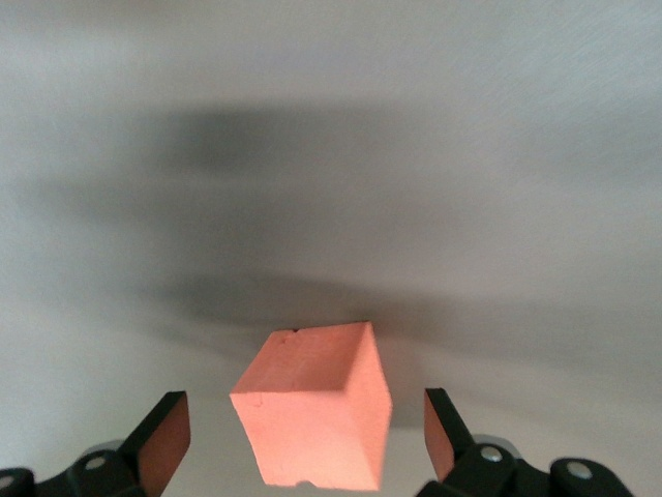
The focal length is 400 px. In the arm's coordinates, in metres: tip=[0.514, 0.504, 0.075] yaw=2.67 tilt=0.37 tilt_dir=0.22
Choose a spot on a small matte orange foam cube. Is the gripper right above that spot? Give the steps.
Small matte orange foam cube: at (311, 399)
Going straight down, the gripper lands at: (338, 334)
Gap right in the picture ≈ -0.002 m
Gap up in the picture ≈ -0.010 m
Picture right, in the arm's axes = (cos(yaw), sin(yaw)) = (cos(2.67), sin(2.67)) = (-0.891, 0.454)
Picture up, in the arm's axes = (-sin(yaw), cos(yaw)) = (-0.454, -0.891)
Move = gap right × picture right + gap up × picture up = -0.002 × (-0.891, 0.454) + (-0.010) × (-0.454, -0.891) = (0.006, 0.008) m
New position = tip + move = (0.514, 0.504) + (0.006, 0.008) = (0.520, 0.512) m
Length of the move = √(0.006² + 0.008²) = 0.010 m
Lined up (within 0.02 m)? 0.010 < 0.02, so yes
